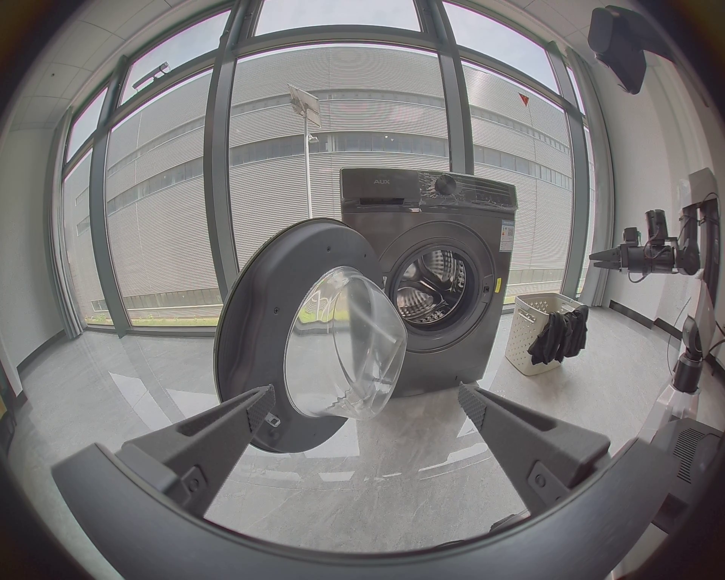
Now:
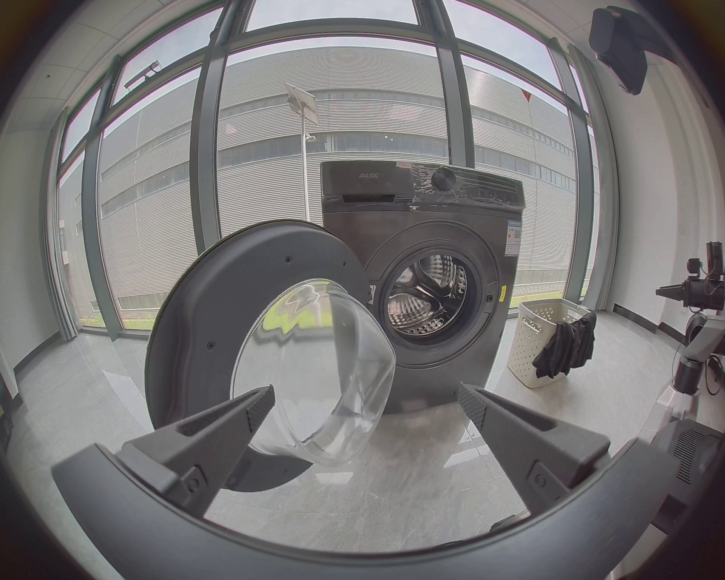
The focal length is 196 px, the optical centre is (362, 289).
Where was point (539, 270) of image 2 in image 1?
[539, 270]
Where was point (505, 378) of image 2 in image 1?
[503, 367]
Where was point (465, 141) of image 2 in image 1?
[465, 142]
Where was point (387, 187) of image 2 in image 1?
[398, 192]
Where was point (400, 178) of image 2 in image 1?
[408, 184]
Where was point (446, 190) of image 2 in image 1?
[448, 194]
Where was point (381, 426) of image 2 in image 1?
[391, 407]
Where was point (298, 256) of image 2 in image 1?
[334, 247]
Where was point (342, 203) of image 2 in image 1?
[358, 205]
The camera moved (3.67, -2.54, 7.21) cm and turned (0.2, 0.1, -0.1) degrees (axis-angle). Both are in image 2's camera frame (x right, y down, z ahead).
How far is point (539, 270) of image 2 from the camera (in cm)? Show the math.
In image 1: (539, 270)
Lens distortion: too large to triangulate
Estimated depth: about 132.2 cm
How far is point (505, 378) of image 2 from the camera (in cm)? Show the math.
In image 1: (503, 367)
Lens distortion: too large to triangulate
Estimated depth: about 77.7 cm
